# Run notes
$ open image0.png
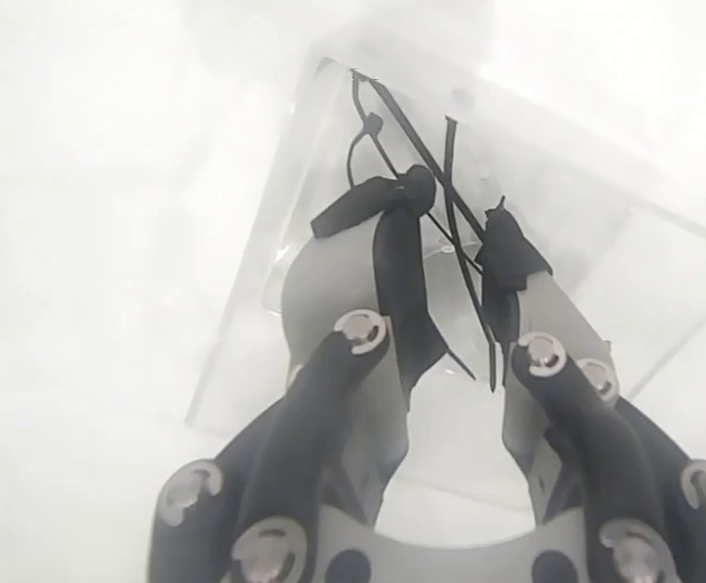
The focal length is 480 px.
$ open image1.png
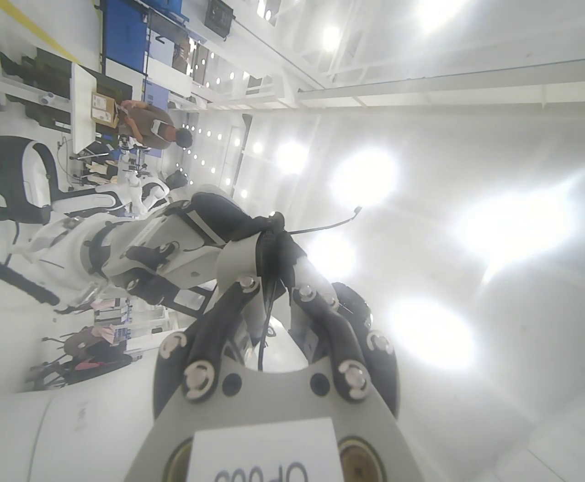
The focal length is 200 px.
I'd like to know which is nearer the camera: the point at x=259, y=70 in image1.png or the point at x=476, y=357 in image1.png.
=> That would be the point at x=476, y=357 in image1.png.
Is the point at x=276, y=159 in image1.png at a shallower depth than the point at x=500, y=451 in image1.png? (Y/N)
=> N.
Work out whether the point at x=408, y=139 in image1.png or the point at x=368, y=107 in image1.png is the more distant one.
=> The point at x=368, y=107 in image1.png, by depth.
